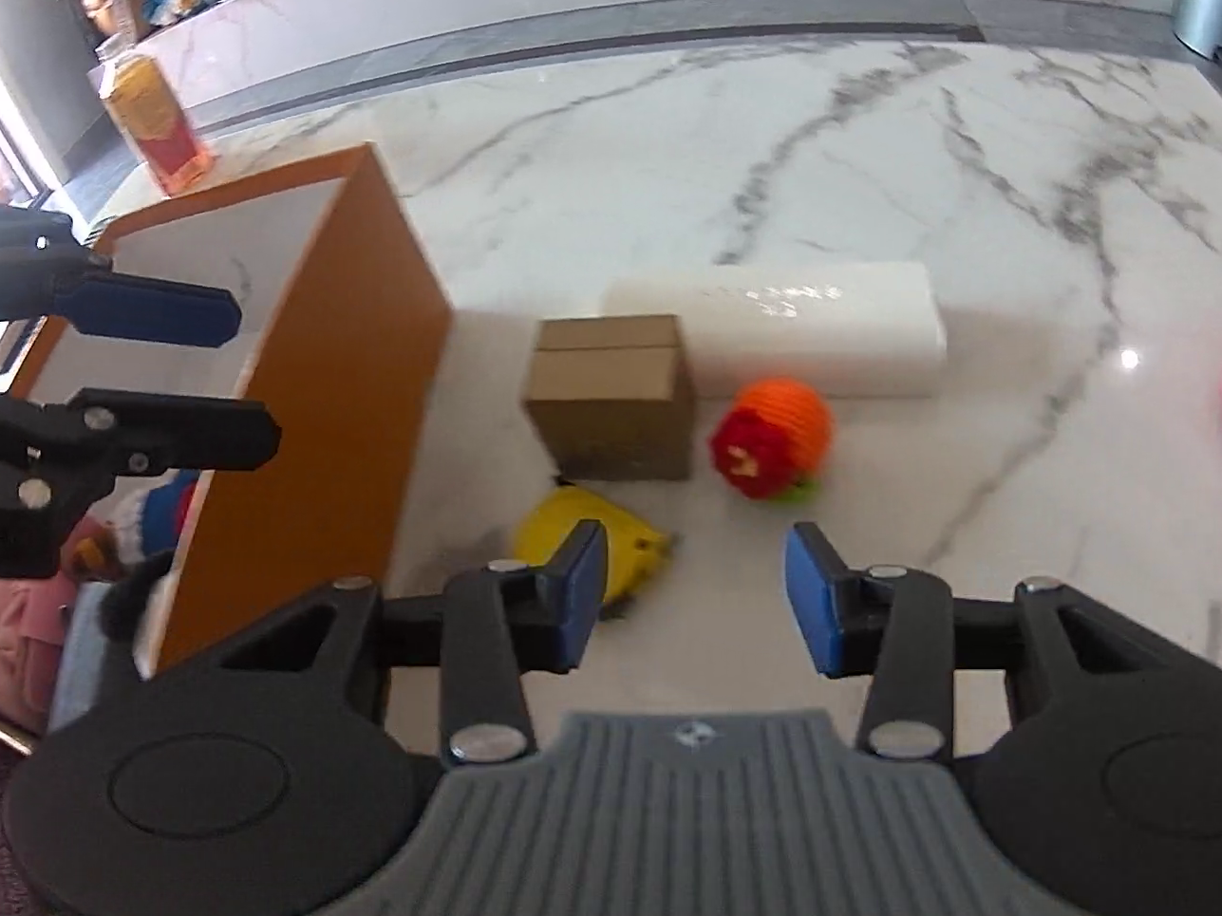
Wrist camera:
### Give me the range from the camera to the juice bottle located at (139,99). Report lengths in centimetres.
48.1 centimetres

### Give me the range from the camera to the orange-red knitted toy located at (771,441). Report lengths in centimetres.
26.0 centimetres

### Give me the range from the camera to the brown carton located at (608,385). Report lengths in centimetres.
26.7 centimetres

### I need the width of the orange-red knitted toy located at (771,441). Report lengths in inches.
1.6 inches

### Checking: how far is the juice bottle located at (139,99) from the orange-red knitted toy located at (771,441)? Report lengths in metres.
0.661 metres

